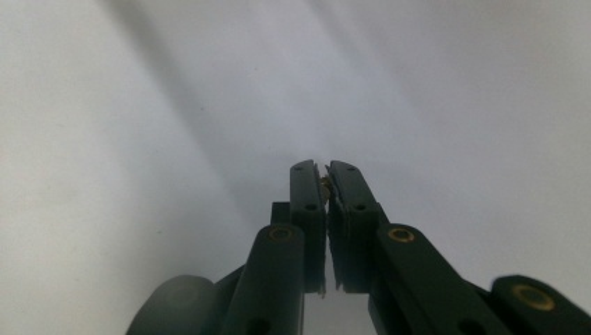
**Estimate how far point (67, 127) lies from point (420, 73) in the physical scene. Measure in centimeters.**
~14.7 centimeters

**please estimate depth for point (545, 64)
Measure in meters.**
~0.114 meters

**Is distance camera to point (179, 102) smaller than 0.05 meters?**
No

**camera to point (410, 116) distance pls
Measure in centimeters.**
~11.9 centimeters

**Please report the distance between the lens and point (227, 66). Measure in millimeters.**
~122 millimeters

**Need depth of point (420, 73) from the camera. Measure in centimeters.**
~11.7 centimeters

